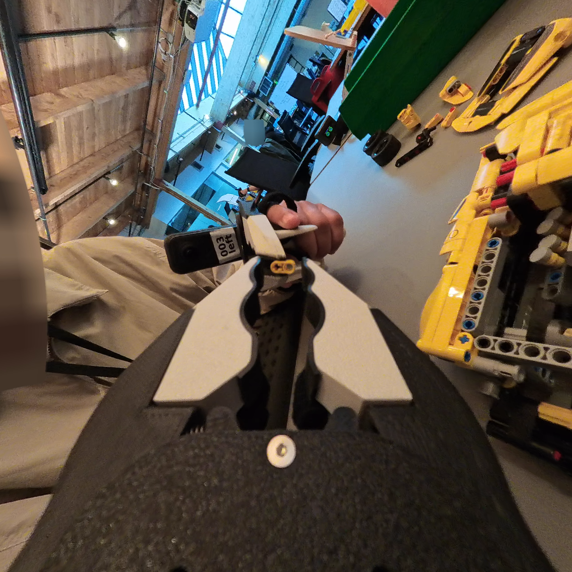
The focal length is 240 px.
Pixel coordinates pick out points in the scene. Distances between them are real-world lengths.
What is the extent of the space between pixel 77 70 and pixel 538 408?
5079 millimetres

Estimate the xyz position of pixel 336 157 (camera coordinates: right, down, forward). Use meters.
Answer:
(0.149, -0.381, 0.710)

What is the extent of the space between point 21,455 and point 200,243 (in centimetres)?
28.9

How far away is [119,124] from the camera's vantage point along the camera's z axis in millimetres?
4347

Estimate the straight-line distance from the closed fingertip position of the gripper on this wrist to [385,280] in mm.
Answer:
155

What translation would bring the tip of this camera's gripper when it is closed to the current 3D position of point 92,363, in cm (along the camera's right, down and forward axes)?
(-26.5, 12.2, 17.7)

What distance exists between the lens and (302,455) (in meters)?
0.049

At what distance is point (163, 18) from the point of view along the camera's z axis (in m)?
3.737

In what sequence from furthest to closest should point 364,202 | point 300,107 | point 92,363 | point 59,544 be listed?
point 300,107, point 364,202, point 92,363, point 59,544

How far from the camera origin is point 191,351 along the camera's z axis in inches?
3.03

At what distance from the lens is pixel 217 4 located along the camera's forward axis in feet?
12.286

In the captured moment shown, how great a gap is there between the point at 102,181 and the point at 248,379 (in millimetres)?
6224

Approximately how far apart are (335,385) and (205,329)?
0.047 meters

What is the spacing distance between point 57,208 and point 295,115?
443.3 cm

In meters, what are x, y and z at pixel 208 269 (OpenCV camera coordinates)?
(-0.155, -0.032, 0.477)

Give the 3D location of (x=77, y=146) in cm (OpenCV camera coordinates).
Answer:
(-325.1, -218.2, 374.3)

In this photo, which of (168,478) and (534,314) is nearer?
(168,478)

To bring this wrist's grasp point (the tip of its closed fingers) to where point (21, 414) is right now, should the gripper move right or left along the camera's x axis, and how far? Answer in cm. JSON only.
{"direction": "left", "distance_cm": 29.8}

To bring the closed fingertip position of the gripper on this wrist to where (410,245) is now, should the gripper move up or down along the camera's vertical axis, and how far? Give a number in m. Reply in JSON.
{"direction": "up", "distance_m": 0.028}

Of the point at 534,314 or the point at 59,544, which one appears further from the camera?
the point at 534,314

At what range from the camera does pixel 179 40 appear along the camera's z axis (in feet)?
12.964

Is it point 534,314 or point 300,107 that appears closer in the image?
point 534,314

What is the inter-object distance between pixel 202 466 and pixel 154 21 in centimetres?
593.7

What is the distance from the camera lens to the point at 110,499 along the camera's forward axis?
43mm

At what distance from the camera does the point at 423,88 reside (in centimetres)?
41.4

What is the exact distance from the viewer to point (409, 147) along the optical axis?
14.29 inches

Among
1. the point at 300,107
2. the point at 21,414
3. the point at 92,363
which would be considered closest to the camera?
the point at 21,414
